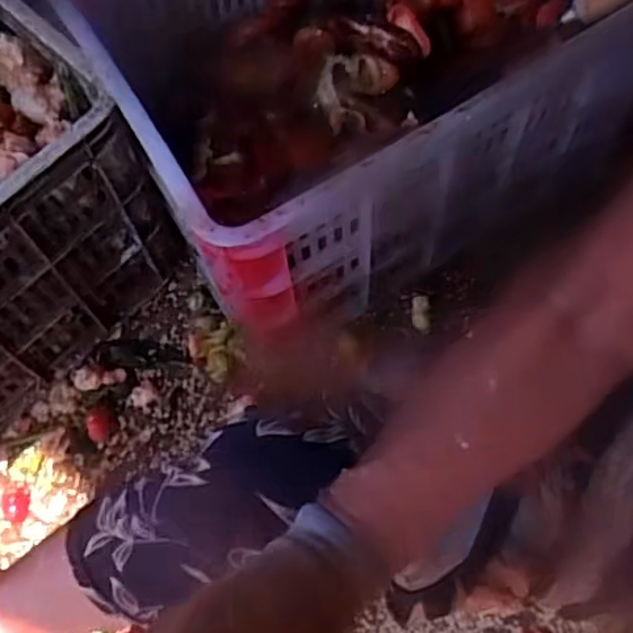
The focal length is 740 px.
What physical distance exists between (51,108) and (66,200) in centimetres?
9.8

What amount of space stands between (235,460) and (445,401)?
0.138m

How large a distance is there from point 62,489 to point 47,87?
402 mm

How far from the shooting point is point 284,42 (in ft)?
2.463

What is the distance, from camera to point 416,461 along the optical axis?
0.394 m

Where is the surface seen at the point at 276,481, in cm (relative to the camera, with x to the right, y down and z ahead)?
(-2.3, 9.5, 44.5)

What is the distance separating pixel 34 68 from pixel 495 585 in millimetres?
574

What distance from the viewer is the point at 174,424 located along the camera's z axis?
0.801 meters

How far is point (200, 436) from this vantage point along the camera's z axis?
0.796 meters

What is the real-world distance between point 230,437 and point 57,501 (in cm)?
39.6

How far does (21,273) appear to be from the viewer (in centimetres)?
66.0

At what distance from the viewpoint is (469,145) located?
624 mm

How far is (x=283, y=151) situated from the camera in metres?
0.724

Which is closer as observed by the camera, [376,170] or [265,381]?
[376,170]

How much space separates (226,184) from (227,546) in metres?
0.377

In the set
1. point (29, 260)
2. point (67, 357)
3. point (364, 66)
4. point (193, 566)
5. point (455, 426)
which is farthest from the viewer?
point (67, 357)

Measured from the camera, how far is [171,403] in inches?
31.76

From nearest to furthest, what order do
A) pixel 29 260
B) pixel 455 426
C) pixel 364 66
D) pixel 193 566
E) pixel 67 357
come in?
pixel 455 426 → pixel 193 566 → pixel 29 260 → pixel 364 66 → pixel 67 357

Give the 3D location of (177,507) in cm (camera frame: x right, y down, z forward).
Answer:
(-8.7, 12.0, 48.2)

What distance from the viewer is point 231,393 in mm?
803

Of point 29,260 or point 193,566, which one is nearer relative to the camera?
point 193,566

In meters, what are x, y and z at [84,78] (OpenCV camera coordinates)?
(-0.198, -0.204, 0.622)

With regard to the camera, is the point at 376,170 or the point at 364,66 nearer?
the point at 376,170
